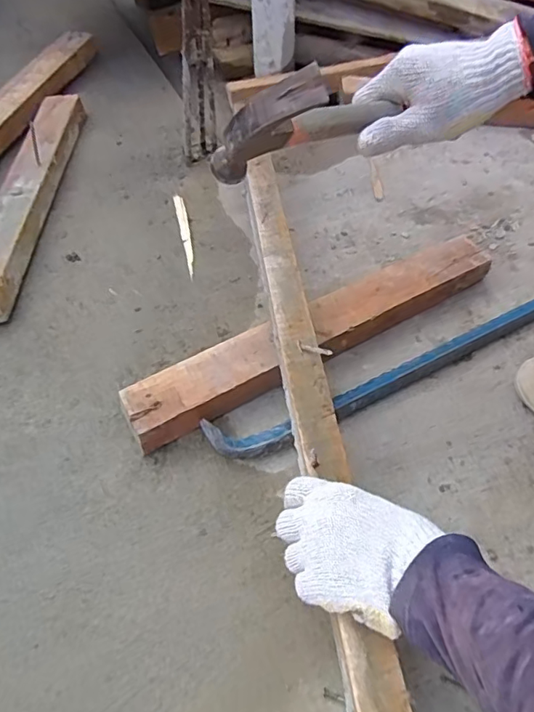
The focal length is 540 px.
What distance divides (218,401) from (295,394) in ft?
0.34

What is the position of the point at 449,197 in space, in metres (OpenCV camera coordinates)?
(0.281, -0.245, 0.793)

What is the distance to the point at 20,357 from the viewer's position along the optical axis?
64.1 centimetres

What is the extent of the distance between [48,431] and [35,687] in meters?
0.23

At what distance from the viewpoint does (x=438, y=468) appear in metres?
0.54

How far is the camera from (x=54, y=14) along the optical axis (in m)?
1.27

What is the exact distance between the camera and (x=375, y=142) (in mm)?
423

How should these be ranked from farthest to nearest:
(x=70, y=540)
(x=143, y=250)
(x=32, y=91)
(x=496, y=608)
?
1. (x=32, y=91)
2. (x=143, y=250)
3. (x=70, y=540)
4. (x=496, y=608)

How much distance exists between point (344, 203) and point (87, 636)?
618 millimetres

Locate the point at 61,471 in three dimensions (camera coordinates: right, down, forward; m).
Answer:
(-0.202, 0.114, 0.558)

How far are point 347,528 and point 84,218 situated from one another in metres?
0.60

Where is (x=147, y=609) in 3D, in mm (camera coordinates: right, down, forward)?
(-100, 216, 477)

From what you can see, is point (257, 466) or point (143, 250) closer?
point (257, 466)

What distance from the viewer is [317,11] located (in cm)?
95.7

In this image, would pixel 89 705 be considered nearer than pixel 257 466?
Yes

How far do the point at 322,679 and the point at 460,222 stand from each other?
60.7 centimetres

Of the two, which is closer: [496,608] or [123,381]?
[496,608]

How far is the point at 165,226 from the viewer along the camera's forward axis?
769 mm

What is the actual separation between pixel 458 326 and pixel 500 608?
0.40 metres

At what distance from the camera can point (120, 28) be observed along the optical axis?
3.825ft

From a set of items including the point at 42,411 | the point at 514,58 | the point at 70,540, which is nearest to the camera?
the point at 514,58

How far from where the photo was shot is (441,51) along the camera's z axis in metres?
0.41

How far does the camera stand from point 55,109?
0.91 m
